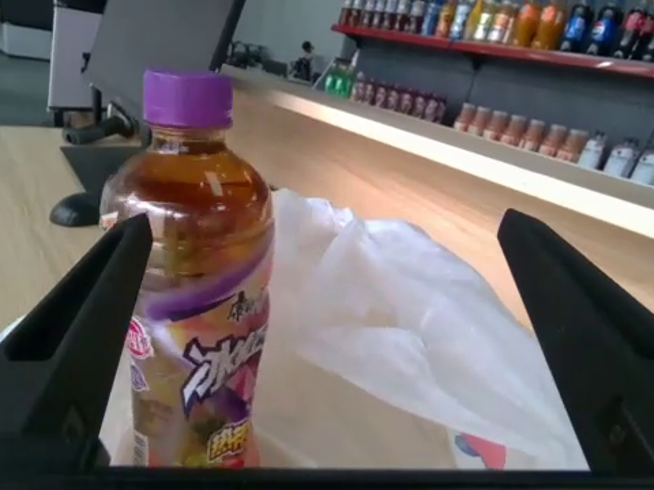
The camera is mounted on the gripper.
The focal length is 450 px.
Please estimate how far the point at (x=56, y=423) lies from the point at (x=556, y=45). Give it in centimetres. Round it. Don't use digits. two hundred ten centimetres
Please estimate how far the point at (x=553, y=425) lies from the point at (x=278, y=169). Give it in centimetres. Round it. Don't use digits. sixty-three centimetres
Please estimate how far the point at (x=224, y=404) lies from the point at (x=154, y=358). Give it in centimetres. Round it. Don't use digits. three centimetres
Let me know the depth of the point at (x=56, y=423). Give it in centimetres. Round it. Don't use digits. seven centimetres
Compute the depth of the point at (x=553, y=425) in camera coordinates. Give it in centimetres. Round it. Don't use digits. seventeen centimetres
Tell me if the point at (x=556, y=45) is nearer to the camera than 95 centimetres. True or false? false
